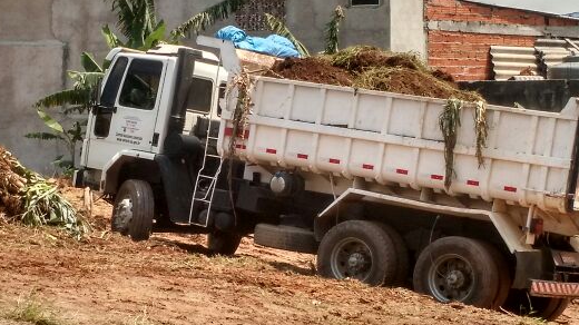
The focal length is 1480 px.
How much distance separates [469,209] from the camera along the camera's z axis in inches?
608

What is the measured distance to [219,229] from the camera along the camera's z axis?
18198mm

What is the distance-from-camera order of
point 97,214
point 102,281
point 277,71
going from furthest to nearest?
point 97,214, point 277,71, point 102,281

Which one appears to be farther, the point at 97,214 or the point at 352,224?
the point at 97,214

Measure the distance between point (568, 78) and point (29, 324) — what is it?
662 inches

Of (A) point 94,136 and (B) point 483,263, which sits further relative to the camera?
(A) point 94,136

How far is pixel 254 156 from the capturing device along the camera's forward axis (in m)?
17.2

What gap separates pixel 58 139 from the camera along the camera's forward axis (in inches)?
1130

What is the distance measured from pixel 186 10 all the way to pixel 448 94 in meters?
13.9

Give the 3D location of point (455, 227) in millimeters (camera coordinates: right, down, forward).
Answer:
(1757, 690, 15850)

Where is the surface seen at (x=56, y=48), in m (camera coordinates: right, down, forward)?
(-4.64, -2.28, 29.27)

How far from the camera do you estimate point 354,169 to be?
16.2 m

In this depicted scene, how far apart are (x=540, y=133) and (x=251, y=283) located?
3313 mm

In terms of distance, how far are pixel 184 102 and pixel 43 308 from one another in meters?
6.92

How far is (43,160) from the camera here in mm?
29682

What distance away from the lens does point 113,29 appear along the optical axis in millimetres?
30172

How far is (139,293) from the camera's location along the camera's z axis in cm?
1396

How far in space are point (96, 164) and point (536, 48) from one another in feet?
47.2

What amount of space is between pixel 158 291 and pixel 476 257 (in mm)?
3359

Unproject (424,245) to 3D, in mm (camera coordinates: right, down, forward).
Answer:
(1460, 899, 16178)

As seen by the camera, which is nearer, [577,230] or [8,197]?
[577,230]

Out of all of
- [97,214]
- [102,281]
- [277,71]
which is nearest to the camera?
[102,281]

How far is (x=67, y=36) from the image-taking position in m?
31.1
